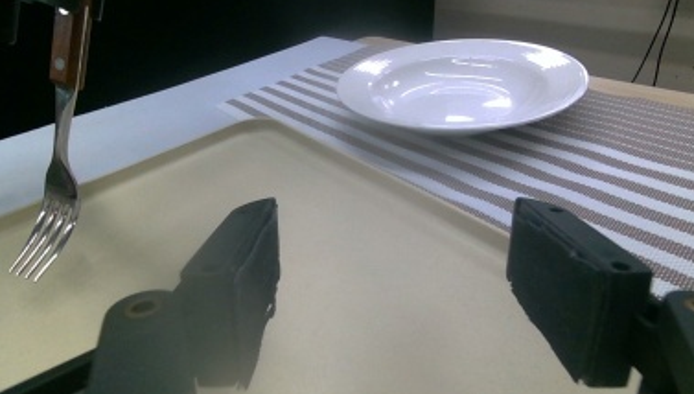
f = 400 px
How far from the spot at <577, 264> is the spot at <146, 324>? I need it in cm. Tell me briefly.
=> Close to 7.4 cm.
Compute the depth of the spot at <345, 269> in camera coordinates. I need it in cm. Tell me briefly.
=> Around 22.1 cm.
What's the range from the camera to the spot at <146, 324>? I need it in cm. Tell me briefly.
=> 6.2 cm.
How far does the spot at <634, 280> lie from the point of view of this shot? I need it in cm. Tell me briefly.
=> It's about 6.3 cm away.
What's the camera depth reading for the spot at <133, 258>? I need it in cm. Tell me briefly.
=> Looks like 25.0 cm.
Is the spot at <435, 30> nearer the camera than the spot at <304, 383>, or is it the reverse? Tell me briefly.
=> The spot at <304, 383> is nearer the lens.
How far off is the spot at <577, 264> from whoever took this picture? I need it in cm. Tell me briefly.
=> 7.1 cm.
